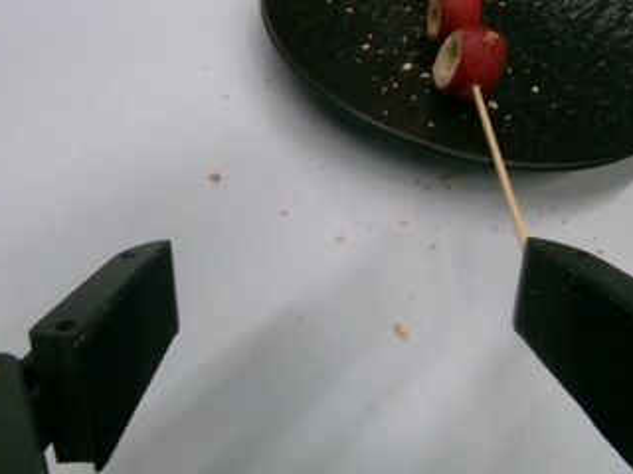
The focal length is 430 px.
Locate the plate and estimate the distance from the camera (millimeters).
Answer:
[584, 89], 207 millimeters

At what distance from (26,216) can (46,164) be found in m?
0.025

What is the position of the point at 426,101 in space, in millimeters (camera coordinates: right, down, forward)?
(48, -60, 191)

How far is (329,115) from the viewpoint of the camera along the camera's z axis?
0.197 metres

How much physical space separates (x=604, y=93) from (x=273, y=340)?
191 mm

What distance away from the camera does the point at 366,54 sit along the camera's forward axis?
20.5 centimetres

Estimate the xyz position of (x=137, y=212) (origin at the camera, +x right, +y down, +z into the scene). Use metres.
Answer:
(-0.068, -0.009, 0.159)

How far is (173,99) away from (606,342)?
18.3 cm

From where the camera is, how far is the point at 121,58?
0.666 ft

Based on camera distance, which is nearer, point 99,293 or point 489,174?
point 99,293

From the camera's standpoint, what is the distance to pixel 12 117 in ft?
0.580

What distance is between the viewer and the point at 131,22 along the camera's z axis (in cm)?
21.8

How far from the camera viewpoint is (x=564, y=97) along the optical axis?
0.204 meters

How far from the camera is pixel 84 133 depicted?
17.6 cm

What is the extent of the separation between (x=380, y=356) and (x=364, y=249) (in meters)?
0.040

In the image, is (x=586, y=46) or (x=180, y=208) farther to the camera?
(x=586, y=46)

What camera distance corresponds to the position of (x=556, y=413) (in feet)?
0.450

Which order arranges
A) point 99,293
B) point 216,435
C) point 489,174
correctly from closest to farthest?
point 99,293 → point 216,435 → point 489,174
